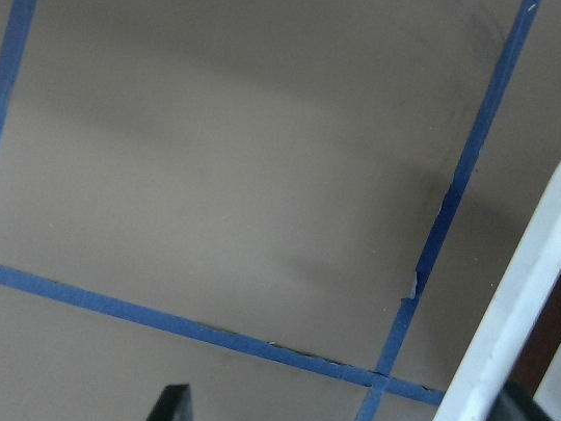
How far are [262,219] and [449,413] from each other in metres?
0.15

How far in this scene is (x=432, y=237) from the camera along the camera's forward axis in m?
0.27

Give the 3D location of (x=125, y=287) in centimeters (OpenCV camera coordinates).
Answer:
(-8.4, 4.2, 26.5)

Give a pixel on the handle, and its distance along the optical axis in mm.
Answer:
(525, 309), 134 mm

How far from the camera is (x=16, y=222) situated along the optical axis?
0.836 ft

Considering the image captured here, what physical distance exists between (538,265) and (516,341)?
2.3 cm

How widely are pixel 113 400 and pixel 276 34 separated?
22.1 cm

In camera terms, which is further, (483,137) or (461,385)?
(483,137)

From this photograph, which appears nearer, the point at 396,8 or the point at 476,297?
the point at 396,8

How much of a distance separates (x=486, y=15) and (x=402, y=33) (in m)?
0.05

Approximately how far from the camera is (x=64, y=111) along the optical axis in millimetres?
246

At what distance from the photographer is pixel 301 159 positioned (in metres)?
0.26

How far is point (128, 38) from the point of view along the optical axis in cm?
24.2

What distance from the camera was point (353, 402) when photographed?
0.949 feet

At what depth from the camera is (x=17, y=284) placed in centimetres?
26.1

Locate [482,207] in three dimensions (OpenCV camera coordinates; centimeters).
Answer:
(11.7, -0.2, 27.3)

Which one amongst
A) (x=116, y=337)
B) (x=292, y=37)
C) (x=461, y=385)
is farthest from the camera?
(x=116, y=337)

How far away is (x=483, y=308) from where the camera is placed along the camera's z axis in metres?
0.28
